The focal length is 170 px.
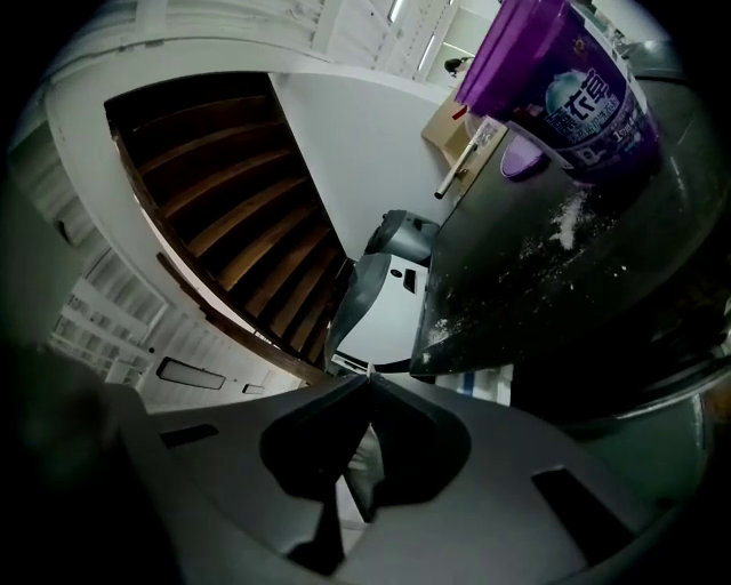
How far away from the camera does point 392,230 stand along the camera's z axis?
1.113m

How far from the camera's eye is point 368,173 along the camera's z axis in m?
1.300

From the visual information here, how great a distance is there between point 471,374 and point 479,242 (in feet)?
0.788

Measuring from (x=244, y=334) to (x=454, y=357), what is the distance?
1.766 meters

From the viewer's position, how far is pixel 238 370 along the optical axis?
8.821 feet

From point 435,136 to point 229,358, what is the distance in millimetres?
3803

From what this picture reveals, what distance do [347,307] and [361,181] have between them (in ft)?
4.163

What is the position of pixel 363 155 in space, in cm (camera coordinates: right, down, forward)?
(-5.0, -109.6, 119.9)

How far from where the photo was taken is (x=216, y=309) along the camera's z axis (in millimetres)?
1234

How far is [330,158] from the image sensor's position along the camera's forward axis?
4.132ft

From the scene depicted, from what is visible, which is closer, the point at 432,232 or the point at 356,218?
the point at 432,232

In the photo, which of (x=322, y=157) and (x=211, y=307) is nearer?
(x=211, y=307)

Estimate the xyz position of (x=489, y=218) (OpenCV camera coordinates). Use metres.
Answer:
(0.236, -0.142, 0.288)

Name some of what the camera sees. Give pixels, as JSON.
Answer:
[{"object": "open purple detergent tub", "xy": [571, 81]}]

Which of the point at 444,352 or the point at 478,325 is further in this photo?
the point at 444,352

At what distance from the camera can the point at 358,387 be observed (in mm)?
95

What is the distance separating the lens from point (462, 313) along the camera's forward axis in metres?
0.262

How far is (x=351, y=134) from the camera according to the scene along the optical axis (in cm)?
108.4
